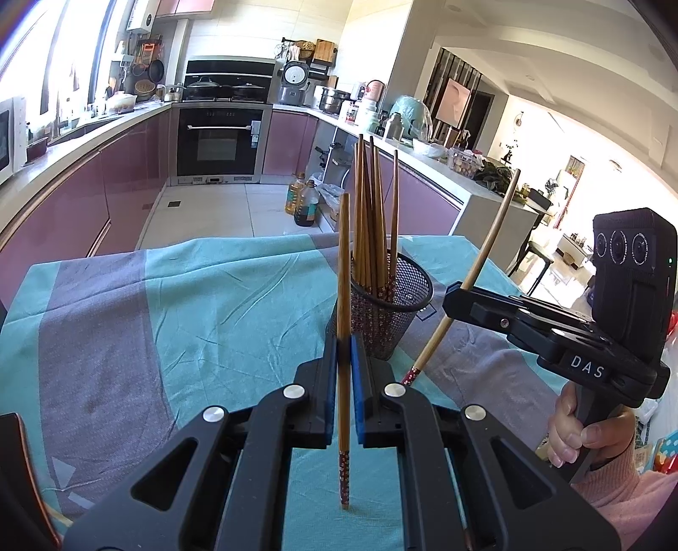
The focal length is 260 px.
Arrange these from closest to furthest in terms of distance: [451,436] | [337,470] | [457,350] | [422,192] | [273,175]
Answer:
[451,436]
[337,470]
[457,350]
[422,192]
[273,175]

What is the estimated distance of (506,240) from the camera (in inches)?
38.31

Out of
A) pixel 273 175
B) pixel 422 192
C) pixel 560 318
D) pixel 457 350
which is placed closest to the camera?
pixel 560 318

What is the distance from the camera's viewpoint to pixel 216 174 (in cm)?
211.1

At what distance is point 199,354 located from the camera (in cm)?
21.3

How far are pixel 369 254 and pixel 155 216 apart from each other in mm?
1975

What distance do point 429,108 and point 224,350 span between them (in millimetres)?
3905

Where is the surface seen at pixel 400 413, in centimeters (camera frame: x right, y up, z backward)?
(1.7, -4.2, -6.9)

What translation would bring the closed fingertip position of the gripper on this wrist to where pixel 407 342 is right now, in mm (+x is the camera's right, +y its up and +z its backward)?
(79, -47, -165)

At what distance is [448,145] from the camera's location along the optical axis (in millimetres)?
1231

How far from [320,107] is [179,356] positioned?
228.7cm

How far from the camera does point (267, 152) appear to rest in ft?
7.097

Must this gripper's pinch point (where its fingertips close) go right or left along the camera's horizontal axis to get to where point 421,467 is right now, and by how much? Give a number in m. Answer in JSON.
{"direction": "right", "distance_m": 0.019}

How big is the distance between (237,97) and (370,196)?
237.9 centimetres

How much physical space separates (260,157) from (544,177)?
16.830 feet

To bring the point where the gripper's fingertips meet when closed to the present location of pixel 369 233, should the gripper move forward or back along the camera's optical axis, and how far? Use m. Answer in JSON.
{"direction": "forward", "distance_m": 0.118}

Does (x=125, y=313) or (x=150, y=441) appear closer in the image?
(x=150, y=441)

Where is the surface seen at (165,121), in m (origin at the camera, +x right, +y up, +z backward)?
(-1.453, 1.257, -1.500)

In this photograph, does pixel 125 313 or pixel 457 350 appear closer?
pixel 125 313

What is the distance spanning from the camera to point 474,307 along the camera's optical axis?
0.431 ft

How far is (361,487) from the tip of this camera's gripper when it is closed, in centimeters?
13.9

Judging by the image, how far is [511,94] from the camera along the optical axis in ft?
9.945

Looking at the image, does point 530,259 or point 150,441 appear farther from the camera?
point 530,259

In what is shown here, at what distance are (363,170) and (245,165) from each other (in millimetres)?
2323

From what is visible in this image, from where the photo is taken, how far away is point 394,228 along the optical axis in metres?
0.256

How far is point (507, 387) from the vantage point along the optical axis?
0.868 feet

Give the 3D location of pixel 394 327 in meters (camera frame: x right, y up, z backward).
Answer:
(0.046, -0.047, -0.221)
